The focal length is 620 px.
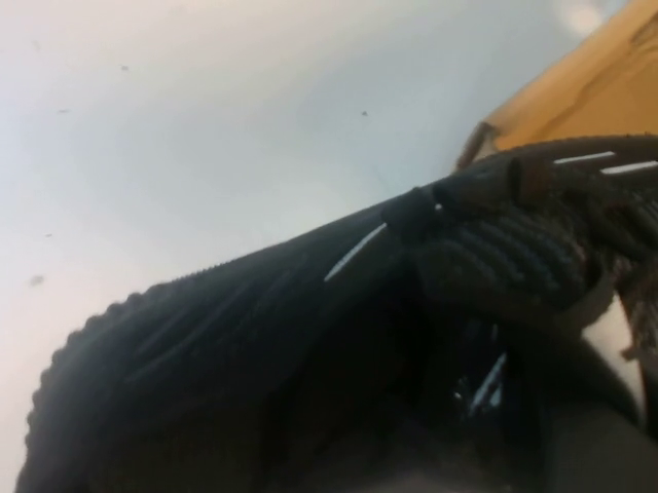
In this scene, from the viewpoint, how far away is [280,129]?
0.433m

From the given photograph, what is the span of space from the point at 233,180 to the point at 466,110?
0.169 meters

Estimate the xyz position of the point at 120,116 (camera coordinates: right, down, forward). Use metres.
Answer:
(-0.140, -0.096, 0.437)

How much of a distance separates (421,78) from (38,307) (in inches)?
11.91

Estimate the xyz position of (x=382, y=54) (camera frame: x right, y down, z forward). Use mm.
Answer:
(45, -143, 446)

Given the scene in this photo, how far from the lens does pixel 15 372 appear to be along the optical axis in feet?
1.298

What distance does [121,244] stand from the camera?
415 millimetres

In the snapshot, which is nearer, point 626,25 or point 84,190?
point 626,25

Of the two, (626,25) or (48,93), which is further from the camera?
(48,93)

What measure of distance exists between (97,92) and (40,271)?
0.132 metres

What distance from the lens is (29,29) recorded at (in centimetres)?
45.5

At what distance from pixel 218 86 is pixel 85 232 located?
137 mm

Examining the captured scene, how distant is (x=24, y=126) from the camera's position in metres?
0.436

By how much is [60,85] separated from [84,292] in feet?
0.500

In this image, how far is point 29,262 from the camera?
1.353ft

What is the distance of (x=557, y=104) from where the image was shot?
1.002 ft

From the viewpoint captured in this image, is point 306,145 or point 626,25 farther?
point 306,145

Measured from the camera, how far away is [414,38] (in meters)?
0.449

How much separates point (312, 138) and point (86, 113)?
0.159 m

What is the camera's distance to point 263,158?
428 mm

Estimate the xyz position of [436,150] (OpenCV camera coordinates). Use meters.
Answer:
(0.080, -0.071, 0.428)
